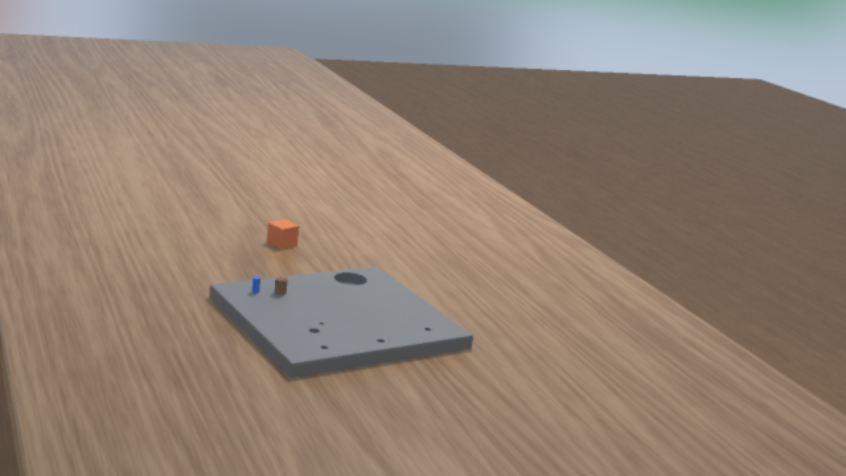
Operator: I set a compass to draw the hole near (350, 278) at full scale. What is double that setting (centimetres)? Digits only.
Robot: 4
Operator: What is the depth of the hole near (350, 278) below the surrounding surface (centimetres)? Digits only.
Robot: 1
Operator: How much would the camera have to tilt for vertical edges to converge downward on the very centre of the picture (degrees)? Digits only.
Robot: 71
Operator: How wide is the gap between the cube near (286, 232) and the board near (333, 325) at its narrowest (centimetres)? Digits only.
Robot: 11
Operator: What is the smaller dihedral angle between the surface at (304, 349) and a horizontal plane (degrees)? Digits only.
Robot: 0
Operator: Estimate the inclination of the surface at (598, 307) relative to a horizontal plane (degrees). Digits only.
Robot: 0
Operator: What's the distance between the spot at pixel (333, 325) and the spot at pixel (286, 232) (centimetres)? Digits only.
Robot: 24
